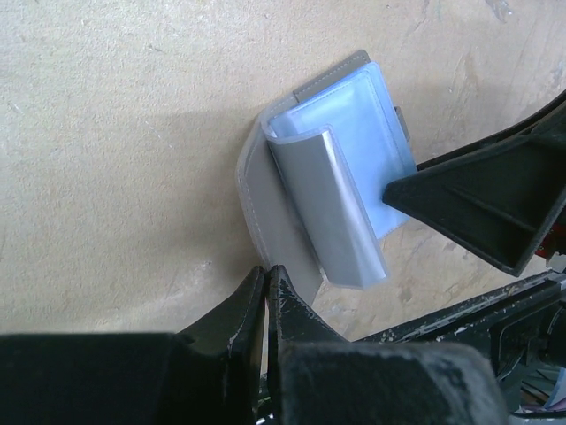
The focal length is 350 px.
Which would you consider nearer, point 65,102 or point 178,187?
point 65,102

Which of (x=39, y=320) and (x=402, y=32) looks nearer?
(x=39, y=320)

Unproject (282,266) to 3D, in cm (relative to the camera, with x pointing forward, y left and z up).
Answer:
(14.3, 0.2, -2.1)

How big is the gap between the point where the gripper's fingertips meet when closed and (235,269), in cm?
5.0

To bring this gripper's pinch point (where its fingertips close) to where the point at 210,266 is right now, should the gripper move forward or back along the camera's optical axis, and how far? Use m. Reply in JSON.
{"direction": "forward", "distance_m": 0.038}

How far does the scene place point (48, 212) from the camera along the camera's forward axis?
14.7cm

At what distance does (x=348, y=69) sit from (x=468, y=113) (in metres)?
0.122

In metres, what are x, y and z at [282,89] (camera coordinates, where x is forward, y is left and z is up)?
(0.191, 0.003, 0.070)

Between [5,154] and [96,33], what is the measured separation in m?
0.063

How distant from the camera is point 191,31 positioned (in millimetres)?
164

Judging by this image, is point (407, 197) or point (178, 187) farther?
point (407, 197)

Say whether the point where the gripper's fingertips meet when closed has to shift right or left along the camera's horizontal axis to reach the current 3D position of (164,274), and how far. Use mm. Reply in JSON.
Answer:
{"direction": "left", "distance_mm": 54}

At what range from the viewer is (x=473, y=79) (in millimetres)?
268

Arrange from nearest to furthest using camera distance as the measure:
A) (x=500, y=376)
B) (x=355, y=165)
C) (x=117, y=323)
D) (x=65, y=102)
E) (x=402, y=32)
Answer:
(x=65, y=102), (x=117, y=323), (x=355, y=165), (x=402, y=32), (x=500, y=376)

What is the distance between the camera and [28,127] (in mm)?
139

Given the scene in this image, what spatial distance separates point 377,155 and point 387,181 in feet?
0.058

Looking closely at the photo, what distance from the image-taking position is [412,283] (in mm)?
268

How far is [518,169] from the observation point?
15.9 cm

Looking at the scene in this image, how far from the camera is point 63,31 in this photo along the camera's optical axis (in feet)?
0.461

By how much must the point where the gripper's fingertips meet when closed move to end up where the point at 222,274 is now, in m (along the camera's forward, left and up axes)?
(0.042, 0.028, -0.008)

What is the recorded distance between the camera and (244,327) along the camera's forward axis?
0.082 m

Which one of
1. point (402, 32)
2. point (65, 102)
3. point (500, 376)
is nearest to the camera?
point (65, 102)

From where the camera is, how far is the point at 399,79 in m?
0.231

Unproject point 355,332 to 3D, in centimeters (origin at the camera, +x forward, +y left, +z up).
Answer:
(24.6, -4.9, -8.4)

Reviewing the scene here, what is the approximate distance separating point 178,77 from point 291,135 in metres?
0.061

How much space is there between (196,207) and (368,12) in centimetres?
15.9

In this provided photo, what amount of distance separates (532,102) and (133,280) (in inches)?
14.16
